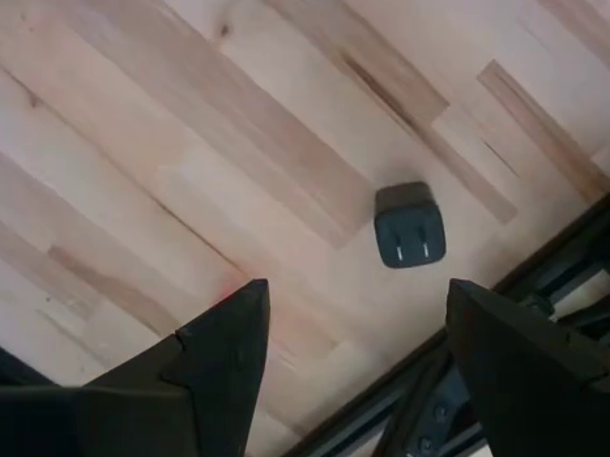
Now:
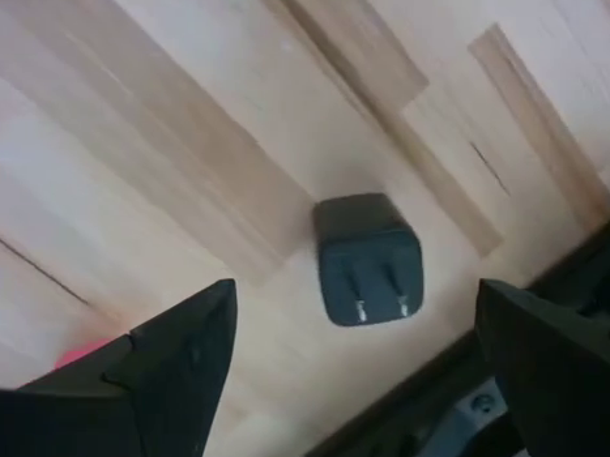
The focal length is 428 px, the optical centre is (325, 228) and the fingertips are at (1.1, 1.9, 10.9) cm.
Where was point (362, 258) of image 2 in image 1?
[403, 225]
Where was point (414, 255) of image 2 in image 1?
[437, 220]
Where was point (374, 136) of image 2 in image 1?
[413, 142]
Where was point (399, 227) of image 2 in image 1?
[427, 203]
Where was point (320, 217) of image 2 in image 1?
[378, 199]
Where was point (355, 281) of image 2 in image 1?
[400, 239]
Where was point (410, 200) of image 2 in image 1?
[443, 185]
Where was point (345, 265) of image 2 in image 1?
[393, 230]
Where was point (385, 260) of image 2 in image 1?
[419, 225]
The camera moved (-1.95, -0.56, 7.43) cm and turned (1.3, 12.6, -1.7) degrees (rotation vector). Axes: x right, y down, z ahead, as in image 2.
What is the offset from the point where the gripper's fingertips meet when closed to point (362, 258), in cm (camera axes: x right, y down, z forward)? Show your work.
Same point in image 1: (403, 225)
Lens distortion: small
With the camera's turn undone = (403, 225) rotated by (-1.3, -12.6, 1.7) degrees = (308, 236)
Shift in x = 308 - 362 = -54 px
Pixels from centre = 308 - 325 = -17 px
Depth = (focal length × move right - pixels from centre × move ahead) / shift = (428 × (-1.95) - (-17) × 7.43) / (-54) = (-834.6 - (-126.31)) / (-54) = -708.29 / (-54) = 13.1 cm
Right of the camera = (x - centre x) × depth / focal length = (362 - 325) × 13.1 / 428 = 1.1 cm
Down from the camera = (y - centre y) × depth / focal length = (258 - 228) × 13.1 / 428 = 0.9 cm
Offset = (right, down, depth) - fingertips = (1.1, 0.9, 13.1) - (1.1, 1.9, 10.9) = (0.0, -1.0, 2.2) cm
Is that point where the fingertips would close? no
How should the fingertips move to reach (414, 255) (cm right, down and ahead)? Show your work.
Same point in image 1: (437, 220)
Lens distortion: small
With the camera's turn undone = (437, 220) rotated by (-1.3, -12.6, 1.7) degrees = (340, 232)
Shift in x = 340 - 414 = -74 px
Pixels from centre = 340 - 325 = 15 px
Depth = (focal length × move right - pixels from centre × move ahead) / shift = (428 × (-1.95) - 15 × 7.43) / (-74) = (-834.6 - 111.45) / (-74) = -946.05 / (-74) = 12.8 cm
Right of the camera = (x - centre x) × depth / focal length = (414 - 325) × 12.8 / 428 = 2.7 cm
Down from the camera = (y - centre y) × depth / focal length = (255 - 228) × 12.8 / 428 = 0.8 cm
Offset = (right, down, depth) - fingertips = (2.7, 0.8, 12.8) - (1.1, 1.9, 10.9) = (1.6, -1.1, 1.9) cm
Is that point where the fingertips would close? no
